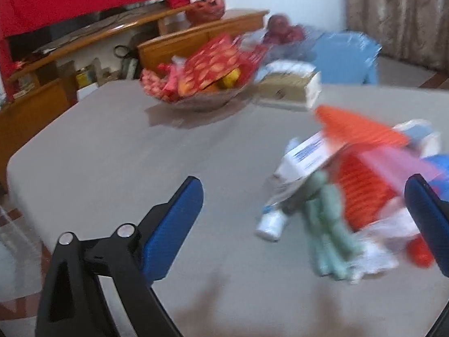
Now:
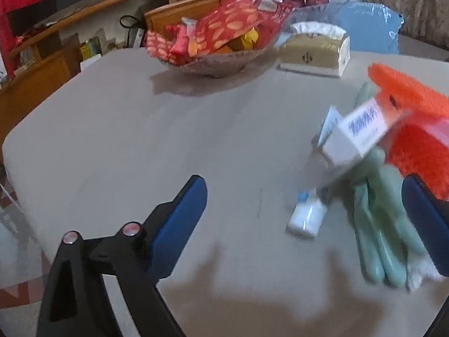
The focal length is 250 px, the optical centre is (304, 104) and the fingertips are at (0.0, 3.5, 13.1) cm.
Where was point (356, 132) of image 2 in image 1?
[301, 160]
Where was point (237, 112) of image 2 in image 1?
[221, 142]
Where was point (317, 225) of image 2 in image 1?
[280, 230]
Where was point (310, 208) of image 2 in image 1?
[274, 217]
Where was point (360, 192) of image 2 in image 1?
[310, 205]
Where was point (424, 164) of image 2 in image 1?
[361, 183]
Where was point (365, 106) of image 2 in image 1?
[312, 138]
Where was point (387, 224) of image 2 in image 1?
[328, 230]
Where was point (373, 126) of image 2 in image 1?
[317, 155]
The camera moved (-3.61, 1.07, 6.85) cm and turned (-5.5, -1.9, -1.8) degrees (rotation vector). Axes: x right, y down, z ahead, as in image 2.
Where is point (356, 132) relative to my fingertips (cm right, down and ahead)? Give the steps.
Same point in image 1: (301, 160)
Lens distortion: small
Without the rotation = (301, 160) rotated by (5.5, 1.9, 1.8) degrees = (308, 135)
Disparity in x = 308 - 356 = -48 px
Pixels from centre = 308 - 304 = 4 px
Depth = (focal length · move right - pixels from centre · move ahead) / disparity = (250 · (-3.61) - 4 · 6.85) / (-48) = (-902.5 - 27.4) / (-48) = -929.9 / (-48) = 19.4 cm
Right of the camera = (x - centre x) · depth / focal length = (356 - 304) · 19.4 / 250 = 4.0 cm
Down from the camera = (y - centre y) · depth / focal length = (132 - 104) · 19.4 / 250 = 2.2 cm
From the fingertips = (right, down, depth) - fingertips = (4.0, 2.2, 19.4) - (0.0, 3.5, 13.1) = (4.0, -1.3, 6.3) cm
Between the fingers? no
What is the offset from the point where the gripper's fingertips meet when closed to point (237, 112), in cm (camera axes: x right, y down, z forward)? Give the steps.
Same point in image 1: (221, 142)
Lens distortion: small
Without the rotation = (221, 142) rotated by (5.5, 1.9, 1.8) degrees = (230, 115)
Disparity in x = 230 - 237 = -7 px, too small to triangulate
Estimated depth ≈ 36.8 cm
Right of the camera ≈ -10.1 cm
Down from the camera ≈ 1.1 cm
From the fingertips = (right, down, depth) - fingertips = (-10.1, 1.1, 36.8) - (0.0, 3.5, 13.1) = (-10.1, -2.4, 23.7) cm
Between the fingers? no
